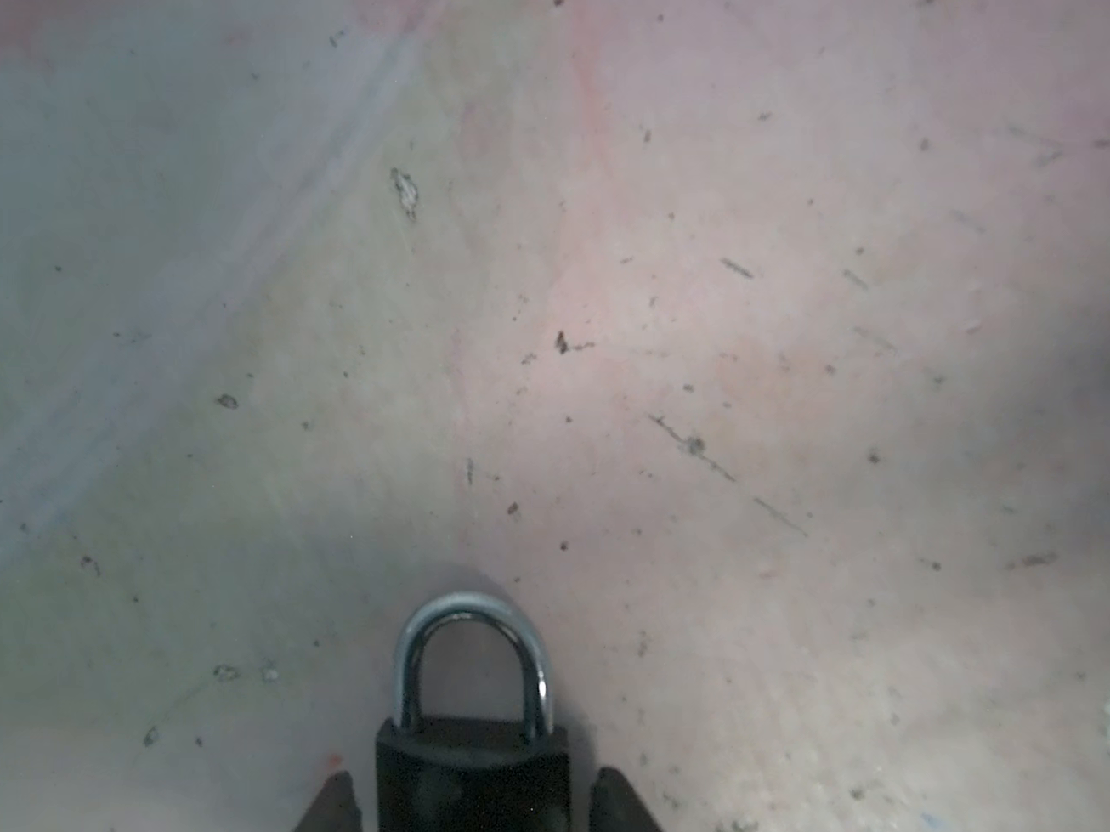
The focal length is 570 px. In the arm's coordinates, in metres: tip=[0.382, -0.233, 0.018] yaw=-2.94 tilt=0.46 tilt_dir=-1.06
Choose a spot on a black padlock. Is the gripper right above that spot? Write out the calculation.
Black padlock: pixel (476, 820)
Where the gripper would land: (464, 799)
Error right in the image ≈ 0.002 m
Error up in the image ≈ 0.000 m
Image right, in the arm's axes = (cos(yaw), sin(yaw)) = (cos(-2.94), sin(-2.94)) = (-0.980, -0.200)
Image up, in the arm's axes = (-sin(yaw), cos(yaw)) = (0.200, -0.980)
Move = error right · image right + error up · image up = 0.002 · (-0.980, -0.200) + 0.000 · (0.200, -0.980) = (-0.002, 0.000) m
Goal = tip + move = (0.382, -0.233) + (-0.002, 0.000) = (0.380, -0.233) m
Distance to move = √((-0.002)² + 0.000²) = 0.002 m
Lined up (within 0.02 m)? 0.002 < 0.02, so yes
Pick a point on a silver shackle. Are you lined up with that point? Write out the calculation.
Silver shackle: pixel (467, 660)
Where the gripper would land: (464, 799)
Error right in the image ≈ 0.000 m
Error up in the image ≈ 0.018 m
Image right, in the arm's axes = (cos(yaw), sin(yaw)) = (cos(-2.94), sin(-2.94)) = (-0.980, -0.200)
Image up, in the arm's axes = (-sin(yaw), cos(yaw)) = (0.200, -0.980)
Move = error right · image right + error up · image up = 0.000 · (-0.980, -0.200) + 0.018 · (0.200, -0.980) = (0.004, -0.018) m
Goal = tip + move = (0.382, -0.233) + (0.004, -0.018) = (0.386, -0.251) m
Distance to move = √(0.004² + (-0.018)²) = 0.018 m
Lined up (within 0.02 m)? 0.018 < 0.02, so yes
